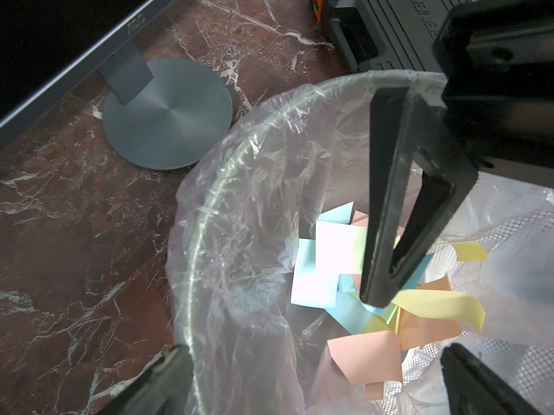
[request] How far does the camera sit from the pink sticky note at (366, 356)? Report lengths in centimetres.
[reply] 25.9 cm
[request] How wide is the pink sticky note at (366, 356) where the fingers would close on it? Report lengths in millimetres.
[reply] 65 mm
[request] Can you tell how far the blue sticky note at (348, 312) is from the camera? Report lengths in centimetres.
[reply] 29.1 cm
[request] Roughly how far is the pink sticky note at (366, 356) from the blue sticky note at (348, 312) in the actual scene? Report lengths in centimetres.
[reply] 4.5 cm
